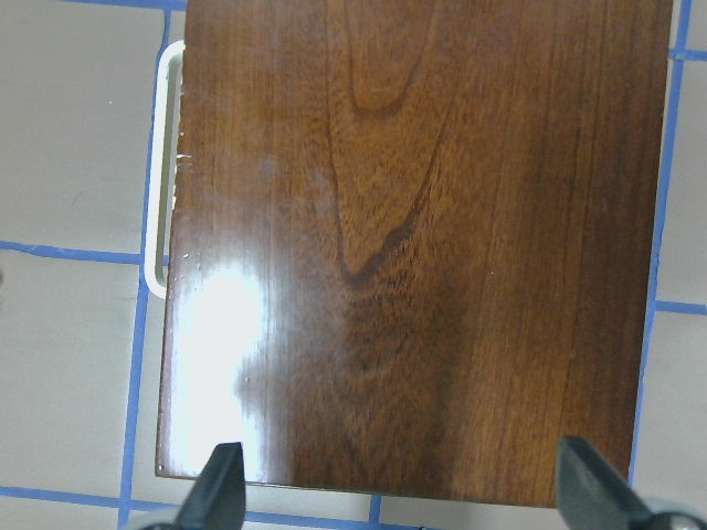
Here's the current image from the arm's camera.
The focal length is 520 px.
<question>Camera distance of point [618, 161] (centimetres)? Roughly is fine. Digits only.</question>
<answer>27</answer>
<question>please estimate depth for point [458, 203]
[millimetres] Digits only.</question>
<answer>271</answer>
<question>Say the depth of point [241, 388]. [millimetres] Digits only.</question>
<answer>277</answer>
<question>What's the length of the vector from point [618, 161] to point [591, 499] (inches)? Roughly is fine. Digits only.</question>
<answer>8</answer>
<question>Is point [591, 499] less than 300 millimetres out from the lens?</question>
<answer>Yes.</answer>
